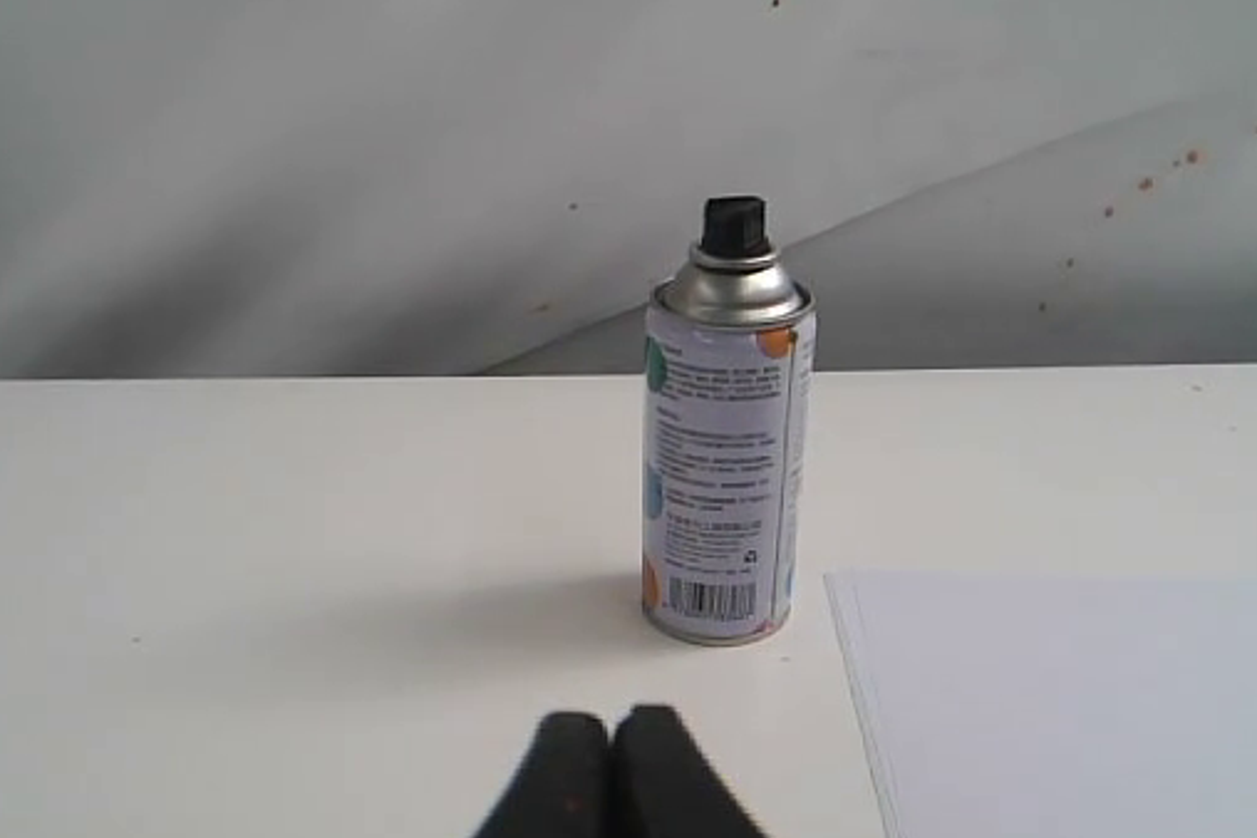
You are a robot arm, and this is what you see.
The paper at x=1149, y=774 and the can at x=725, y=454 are 17.5 centimetres apart.
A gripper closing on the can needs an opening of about 5.8 centimetres.
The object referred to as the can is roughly 16.5 centimetres long.
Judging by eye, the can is 43.6 centimetres from the camera.
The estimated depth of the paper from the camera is 40.1 centimetres.
